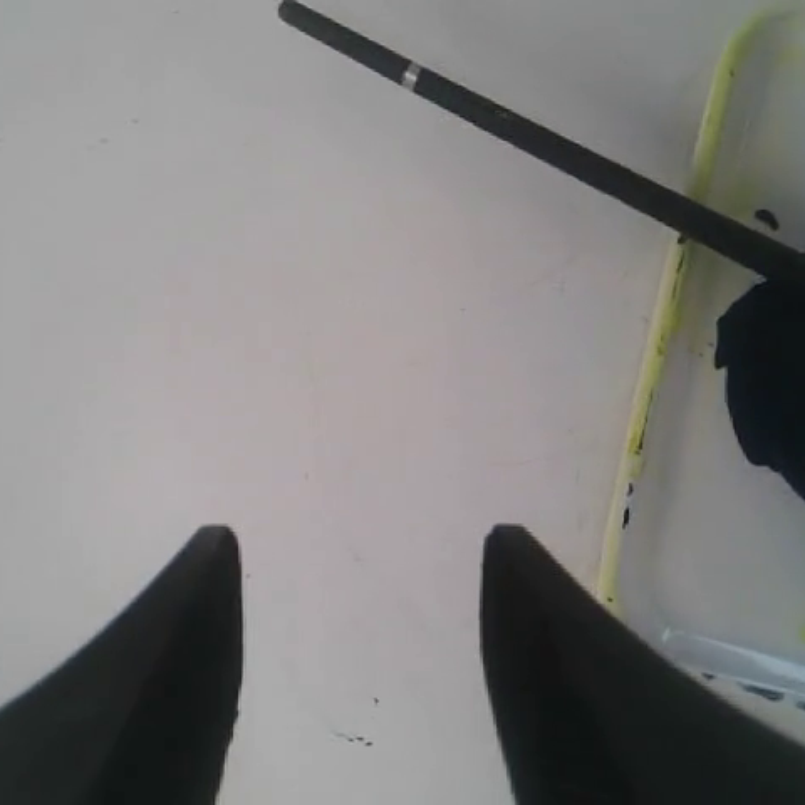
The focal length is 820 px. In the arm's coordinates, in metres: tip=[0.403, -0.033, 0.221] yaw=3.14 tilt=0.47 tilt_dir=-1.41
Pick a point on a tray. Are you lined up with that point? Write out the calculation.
Tray: at (727, 574)
Where the gripper would land: (396, 500)
Gap right in the picture ≈ 0.121 m
Gap up in the picture ≈ -0.025 m
Picture right, in the arm's axes = (cos(yaw), sin(yaw)) = (cos(3.14), sin(3.14)) = (-1.000, 0.002)
Picture up, in the arm's axes = (-sin(yaw), cos(yaw)) = (-0.002, -1.000)
Move = gap right * picture right + gap up * picture up = 0.121 * (-1.000, 0.002) + (-0.025) * (-0.002, -1.000) = (-0.121, 0.025) m
New position = tip + move = (0.403, -0.033) + (-0.121, 0.025) = (0.282, -0.008) m
Length of the move = sqrt((-0.121)^2 + 0.025^2) = 0.124 m
Lined up (within 0.02 m)? 0.124 >= 0.02, so no
